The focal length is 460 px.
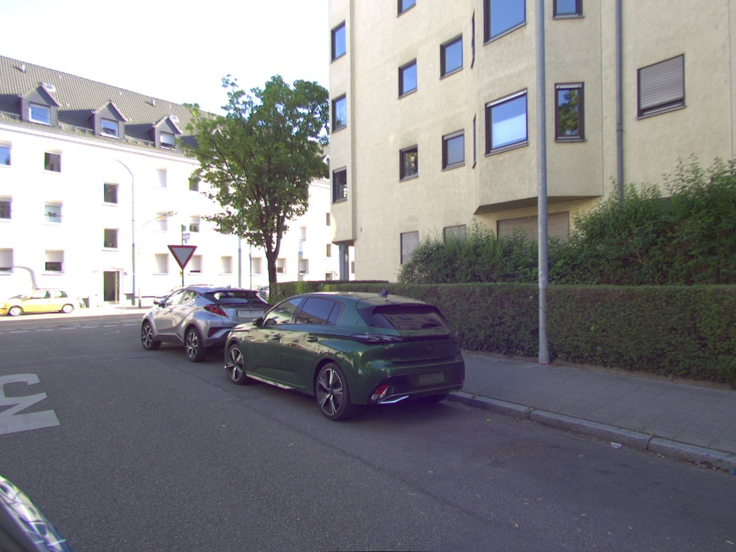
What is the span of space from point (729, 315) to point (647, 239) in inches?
76.0

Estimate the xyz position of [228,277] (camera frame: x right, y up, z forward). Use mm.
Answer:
(-11250, -102, 37545)

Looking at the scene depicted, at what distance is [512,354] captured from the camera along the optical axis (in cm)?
832

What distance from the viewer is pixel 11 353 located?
10769mm

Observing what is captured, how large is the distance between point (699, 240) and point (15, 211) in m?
33.7

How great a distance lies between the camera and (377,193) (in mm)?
16108

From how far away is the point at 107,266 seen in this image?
31447 mm

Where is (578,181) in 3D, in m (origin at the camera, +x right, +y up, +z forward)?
(4.67, 2.03, 9.99)

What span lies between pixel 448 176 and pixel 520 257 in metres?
4.68

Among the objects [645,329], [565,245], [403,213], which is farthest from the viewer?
[403,213]

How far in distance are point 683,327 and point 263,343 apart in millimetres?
5773

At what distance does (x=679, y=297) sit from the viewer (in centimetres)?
615

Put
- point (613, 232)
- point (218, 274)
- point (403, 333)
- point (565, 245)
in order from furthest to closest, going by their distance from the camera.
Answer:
point (218, 274)
point (565, 245)
point (613, 232)
point (403, 333)

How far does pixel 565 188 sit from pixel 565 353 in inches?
165

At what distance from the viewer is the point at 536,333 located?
26.7 feet

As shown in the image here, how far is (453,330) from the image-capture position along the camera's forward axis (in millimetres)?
5582

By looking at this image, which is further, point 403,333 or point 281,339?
point 281,339

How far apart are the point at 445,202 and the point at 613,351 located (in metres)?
7.68

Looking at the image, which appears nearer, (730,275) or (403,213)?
(730,275)

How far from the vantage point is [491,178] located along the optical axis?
1111cm

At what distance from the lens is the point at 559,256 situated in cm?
896

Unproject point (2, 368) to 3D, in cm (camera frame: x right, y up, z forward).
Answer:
(-681, -167, 881)

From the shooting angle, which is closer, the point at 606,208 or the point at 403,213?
the point at 606,208
